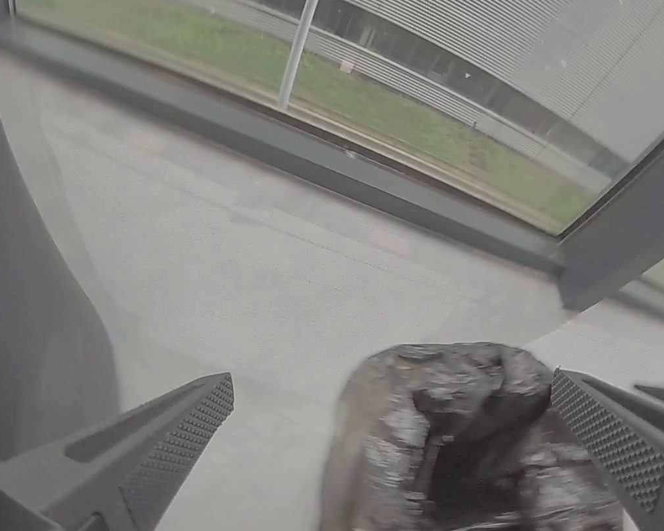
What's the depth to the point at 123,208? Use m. Approximately 0.473 m.
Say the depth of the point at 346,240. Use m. About 0.563 m from the camera.
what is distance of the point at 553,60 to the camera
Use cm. I'd say 39.0 cm.
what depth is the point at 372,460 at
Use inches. Depth: 7.0 in.
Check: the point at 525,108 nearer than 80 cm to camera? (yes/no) yes
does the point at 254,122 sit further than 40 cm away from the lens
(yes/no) yes
